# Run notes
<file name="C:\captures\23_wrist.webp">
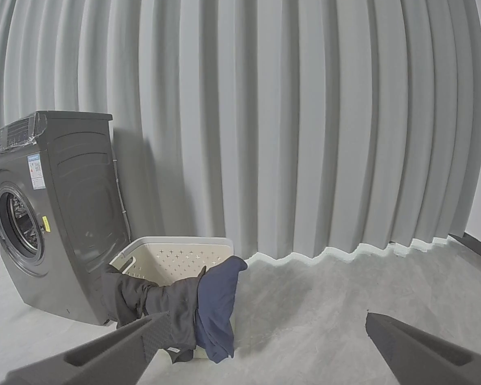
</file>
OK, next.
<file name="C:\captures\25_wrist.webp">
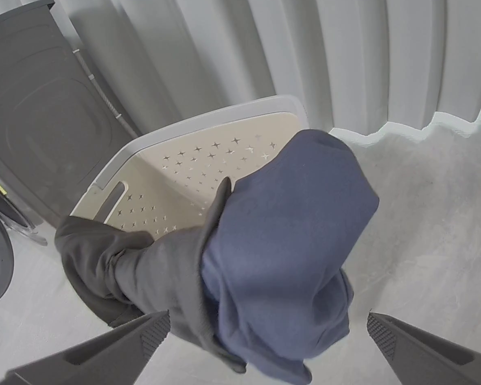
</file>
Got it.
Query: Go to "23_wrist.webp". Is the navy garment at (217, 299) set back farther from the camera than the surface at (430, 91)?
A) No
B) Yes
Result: A)
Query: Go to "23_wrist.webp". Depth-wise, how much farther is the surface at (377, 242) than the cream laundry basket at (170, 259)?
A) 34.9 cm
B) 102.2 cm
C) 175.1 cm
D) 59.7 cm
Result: A)
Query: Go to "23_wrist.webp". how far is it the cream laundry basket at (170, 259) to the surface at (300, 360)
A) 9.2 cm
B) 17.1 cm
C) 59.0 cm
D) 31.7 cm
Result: C)
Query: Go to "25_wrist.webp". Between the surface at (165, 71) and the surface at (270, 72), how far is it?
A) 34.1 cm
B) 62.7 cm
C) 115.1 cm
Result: A)
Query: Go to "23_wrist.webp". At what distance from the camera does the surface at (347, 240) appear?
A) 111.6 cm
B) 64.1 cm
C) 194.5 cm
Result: A)
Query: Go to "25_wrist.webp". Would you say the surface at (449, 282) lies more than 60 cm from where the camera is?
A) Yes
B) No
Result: B)
